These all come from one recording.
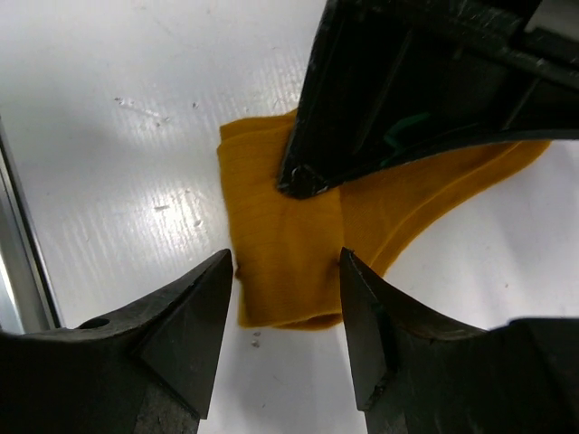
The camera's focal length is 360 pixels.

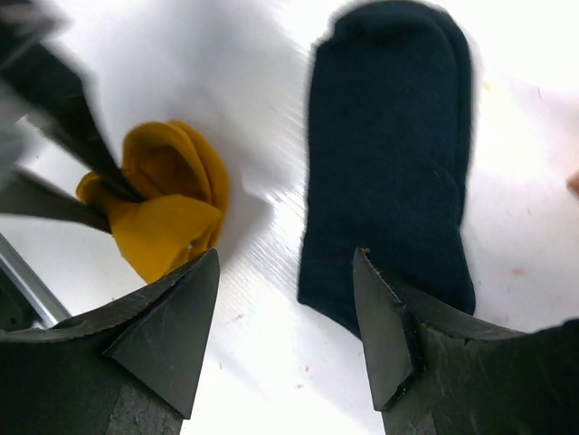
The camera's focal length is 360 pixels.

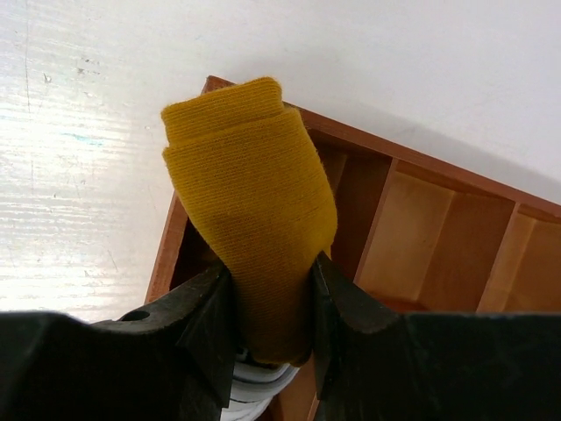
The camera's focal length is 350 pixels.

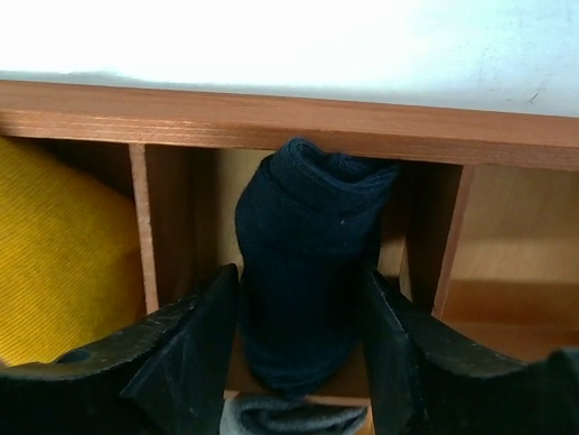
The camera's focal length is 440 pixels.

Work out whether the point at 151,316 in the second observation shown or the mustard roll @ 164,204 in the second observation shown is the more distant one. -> the mustard roll @ 164,204 in the second observation shown
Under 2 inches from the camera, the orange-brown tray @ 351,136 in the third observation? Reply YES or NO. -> NO
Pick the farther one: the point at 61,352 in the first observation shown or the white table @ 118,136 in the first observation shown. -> the white table @ 118,136 in the first observation shown
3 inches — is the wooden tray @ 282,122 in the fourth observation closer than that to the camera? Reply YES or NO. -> NO
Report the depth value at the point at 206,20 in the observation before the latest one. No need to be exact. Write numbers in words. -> seven inches
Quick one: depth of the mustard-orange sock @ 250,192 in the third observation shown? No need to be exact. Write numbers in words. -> four inches
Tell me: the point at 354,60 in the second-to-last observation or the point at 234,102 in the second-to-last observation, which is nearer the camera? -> the point at 234,102 in the second-to-last observation
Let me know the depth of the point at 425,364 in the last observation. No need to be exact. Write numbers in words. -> three inches
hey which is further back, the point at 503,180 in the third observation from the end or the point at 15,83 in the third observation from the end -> the point at 503,180 in the third observation from the end
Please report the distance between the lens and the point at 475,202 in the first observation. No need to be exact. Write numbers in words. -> seven inches
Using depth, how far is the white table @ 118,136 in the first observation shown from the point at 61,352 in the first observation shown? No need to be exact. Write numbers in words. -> six inches
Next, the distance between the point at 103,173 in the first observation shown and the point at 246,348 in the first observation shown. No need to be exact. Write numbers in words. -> four inches
